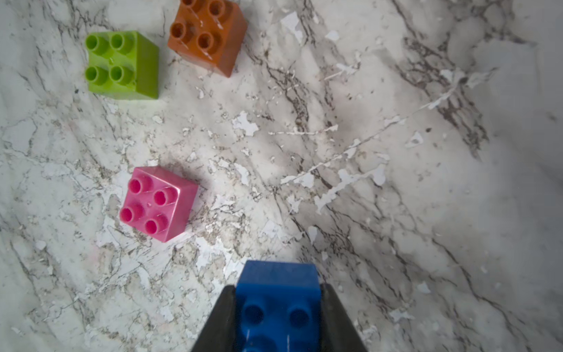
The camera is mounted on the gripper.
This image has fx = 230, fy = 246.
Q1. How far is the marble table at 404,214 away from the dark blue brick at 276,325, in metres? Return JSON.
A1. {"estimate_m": 0.090}

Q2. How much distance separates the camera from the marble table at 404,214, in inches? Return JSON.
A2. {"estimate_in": 5.2}

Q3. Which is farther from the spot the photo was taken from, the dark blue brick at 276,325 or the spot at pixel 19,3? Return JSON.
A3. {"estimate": "spot at pixel 19,3"}

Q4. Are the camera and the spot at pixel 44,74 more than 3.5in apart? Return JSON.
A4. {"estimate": true}

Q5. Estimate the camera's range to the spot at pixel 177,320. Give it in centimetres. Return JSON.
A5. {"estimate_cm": 15.1}

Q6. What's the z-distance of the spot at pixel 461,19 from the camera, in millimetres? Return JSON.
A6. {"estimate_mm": 122}

